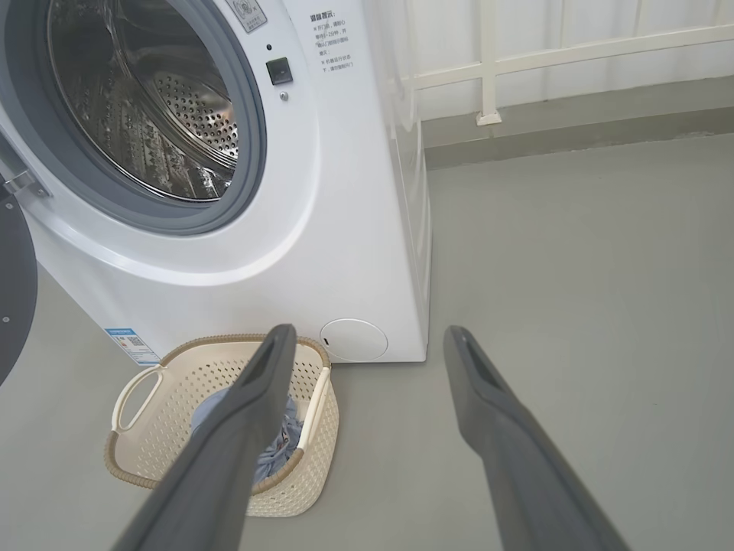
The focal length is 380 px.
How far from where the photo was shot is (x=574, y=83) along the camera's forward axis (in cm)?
123.2

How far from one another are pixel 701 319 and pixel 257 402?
75.0cm

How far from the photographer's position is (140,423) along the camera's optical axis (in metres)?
0.520

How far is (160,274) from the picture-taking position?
0.577 meters

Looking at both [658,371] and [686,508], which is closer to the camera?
[686,508]

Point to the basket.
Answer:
[138, 383]

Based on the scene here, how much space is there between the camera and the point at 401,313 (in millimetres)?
546

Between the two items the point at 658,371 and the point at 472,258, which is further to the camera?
the point at 472,258

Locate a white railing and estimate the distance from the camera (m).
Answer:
(557, 61), 1.111 m

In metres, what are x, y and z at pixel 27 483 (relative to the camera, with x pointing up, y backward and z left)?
(-0.366, -0.609, 0.604)

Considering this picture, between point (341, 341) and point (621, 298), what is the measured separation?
0.488m

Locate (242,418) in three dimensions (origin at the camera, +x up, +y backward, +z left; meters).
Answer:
(-0.030, -0.076, 0.026)

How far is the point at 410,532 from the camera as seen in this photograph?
44.3 centimetres

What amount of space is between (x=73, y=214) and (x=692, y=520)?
879 millimetres

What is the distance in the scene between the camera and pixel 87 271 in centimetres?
58.8

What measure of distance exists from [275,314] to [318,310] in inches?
2.85

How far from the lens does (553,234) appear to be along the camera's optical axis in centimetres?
83.5

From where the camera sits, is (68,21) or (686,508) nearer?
(686,508)

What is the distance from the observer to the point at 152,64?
0.695 m
